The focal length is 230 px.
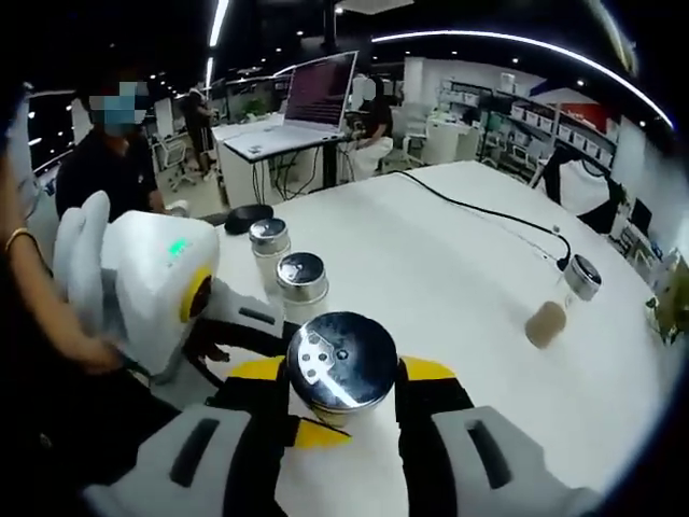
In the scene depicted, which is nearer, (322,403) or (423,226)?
(322,403)

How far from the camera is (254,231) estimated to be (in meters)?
0.240

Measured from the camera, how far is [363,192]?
529 millimetres

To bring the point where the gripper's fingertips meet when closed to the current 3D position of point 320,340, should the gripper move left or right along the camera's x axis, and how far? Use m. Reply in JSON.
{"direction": "left", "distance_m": 0.022}

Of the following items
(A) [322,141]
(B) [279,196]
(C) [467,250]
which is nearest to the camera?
(C) [467,250]

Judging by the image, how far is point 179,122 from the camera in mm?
3175

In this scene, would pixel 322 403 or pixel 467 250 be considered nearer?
pixel 322 403

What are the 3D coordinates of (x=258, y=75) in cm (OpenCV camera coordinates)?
(-165.7, -364.6, 321.5)

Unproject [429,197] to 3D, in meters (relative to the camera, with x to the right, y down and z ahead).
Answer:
(0.216, -0.149, 0.518)

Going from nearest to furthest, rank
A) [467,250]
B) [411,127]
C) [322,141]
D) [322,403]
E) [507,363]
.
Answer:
1. [322,403]
2. [507,363]
3. [467,250]
4. [322,141]
5. [411,127]

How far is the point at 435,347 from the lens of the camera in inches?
8.84

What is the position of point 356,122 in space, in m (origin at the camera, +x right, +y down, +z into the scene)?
(0.132, -1.181, 1.716)

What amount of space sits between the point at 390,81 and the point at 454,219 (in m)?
5.481

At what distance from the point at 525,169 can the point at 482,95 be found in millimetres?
1442

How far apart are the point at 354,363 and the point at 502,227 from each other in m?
0.503

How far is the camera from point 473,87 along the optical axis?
3.229 meters

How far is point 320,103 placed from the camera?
1.786 ft

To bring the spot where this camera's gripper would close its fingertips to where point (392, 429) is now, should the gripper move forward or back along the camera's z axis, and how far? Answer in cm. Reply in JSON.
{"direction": "forward", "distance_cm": 3.1}

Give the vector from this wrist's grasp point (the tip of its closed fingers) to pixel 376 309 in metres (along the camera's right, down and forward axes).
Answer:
(0.031, 0.007, 0.140)

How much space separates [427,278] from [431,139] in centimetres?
320.9

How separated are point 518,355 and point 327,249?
0.320 m

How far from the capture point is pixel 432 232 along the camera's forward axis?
40.0 centimetres

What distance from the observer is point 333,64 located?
1.519 feet

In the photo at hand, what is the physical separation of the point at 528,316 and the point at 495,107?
364.5 cm

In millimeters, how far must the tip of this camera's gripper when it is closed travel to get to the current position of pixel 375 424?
104

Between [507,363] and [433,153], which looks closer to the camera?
[507,363]

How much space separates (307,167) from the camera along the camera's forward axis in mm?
1981
